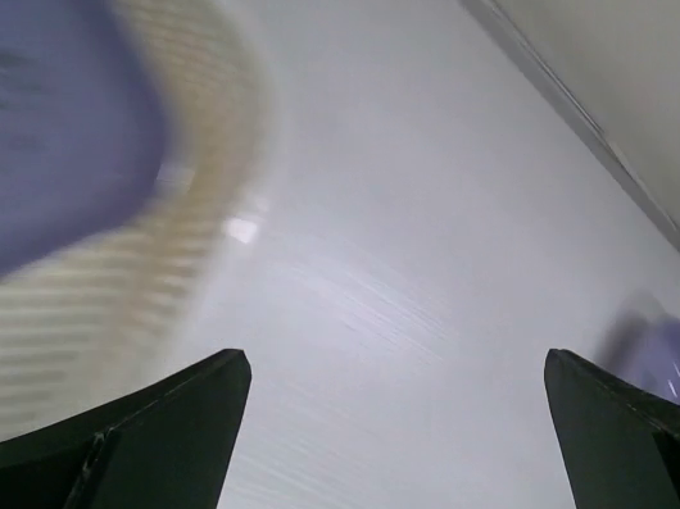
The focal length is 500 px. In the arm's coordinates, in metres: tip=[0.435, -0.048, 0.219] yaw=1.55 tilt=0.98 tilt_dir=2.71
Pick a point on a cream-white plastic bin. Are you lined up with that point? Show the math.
Cream-white plastic bin: pixel (90, 316)
Spot straight below the gripper: (242, 324)
Offset right in the picture ≈ -0.083 m
Offset up in the picture ≈ 0.007 m
Picture right, in the arm's axes = (cos(yaw), sin(yaw)) = (cos(1.55), sin(1.55)) = (0.021, 1.000)
Picture up, in the arm's axes = (-sin(yaw), cos(yaw)) = (-1.000, 0.021)
Move = offset right × picture right + offset up × picture up = -0.083 × (0.021, 1.000) + 0.007 × (-1.000, 0.021) = (-0.009, -0.083) m
Goal = tip + move = (0.435, -0.048) + (-0.009, -0.083) = (0.426, -0.131) m
Distance to move = √((-0.009)² + (-0.083)²) = 0.083 m
Lined up (within 0.02 m)? 0.083 ≥ 0.02, so no
